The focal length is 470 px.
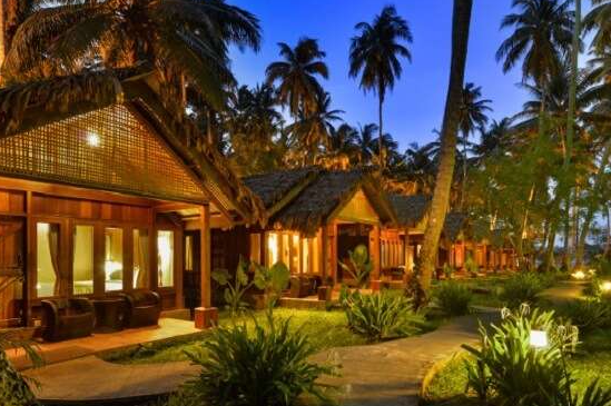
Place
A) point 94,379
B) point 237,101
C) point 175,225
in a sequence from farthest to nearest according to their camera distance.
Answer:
point 237,101 > point 175,225 > point 94,379

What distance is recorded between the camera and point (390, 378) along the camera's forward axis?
5776 millimetres

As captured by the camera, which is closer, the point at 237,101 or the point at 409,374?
the point at 409,374

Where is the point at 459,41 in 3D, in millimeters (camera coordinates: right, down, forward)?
(3503, -3690, 10847)

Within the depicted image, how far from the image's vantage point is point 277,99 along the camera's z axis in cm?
3610

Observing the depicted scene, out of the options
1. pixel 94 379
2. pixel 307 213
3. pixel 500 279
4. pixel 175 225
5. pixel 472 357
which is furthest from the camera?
pixel 500 279

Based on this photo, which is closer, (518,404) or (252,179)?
(518,404)

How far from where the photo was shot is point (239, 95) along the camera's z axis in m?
36.5

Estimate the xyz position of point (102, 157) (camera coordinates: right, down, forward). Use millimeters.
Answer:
(-3271, -736, 7402)

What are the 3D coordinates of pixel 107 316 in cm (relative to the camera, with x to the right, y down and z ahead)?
(-380, 218, 876)

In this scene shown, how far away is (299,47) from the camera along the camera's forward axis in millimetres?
34598

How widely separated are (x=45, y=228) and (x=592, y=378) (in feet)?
30.5

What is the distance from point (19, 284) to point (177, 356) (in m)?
3.47

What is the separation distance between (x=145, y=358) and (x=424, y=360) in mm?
4263

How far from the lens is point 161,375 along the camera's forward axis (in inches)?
232

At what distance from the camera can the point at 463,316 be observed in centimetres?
1139

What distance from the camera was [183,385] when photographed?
490cm

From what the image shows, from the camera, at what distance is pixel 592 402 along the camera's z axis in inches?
152

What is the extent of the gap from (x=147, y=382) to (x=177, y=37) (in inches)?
439

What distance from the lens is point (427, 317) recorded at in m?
11.1

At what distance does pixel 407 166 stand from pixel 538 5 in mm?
24052

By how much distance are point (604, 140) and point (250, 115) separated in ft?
81.5

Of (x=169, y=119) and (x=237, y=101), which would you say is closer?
(x=169, y=119)
